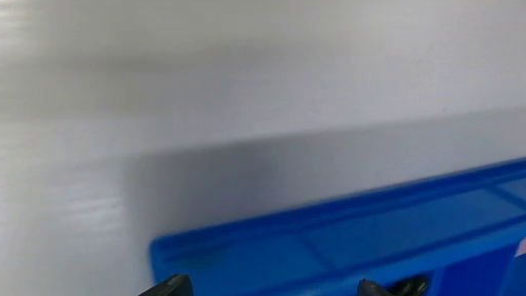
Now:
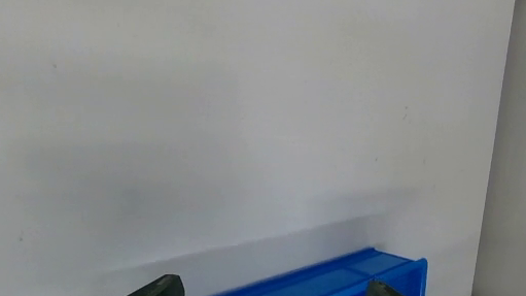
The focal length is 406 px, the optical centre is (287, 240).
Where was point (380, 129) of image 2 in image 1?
out of view
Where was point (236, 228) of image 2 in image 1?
[320, 102]
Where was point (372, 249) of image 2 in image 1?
out of view
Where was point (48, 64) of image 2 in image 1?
out of view
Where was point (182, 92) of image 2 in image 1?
out of view
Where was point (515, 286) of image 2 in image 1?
out of view
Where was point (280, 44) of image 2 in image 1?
out of view
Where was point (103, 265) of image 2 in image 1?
[75, 148]
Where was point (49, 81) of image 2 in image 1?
out of view
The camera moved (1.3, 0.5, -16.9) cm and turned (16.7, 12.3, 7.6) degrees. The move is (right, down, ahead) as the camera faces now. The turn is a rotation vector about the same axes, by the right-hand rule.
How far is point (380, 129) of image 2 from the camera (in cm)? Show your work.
Same point in image 1: out of view, so can't triangulate
Depth ≈ 53.1 cm
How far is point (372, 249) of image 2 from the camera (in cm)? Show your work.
Same point in image 1: out of view, so can't triangulate
Depth ≈ 56.5 cm
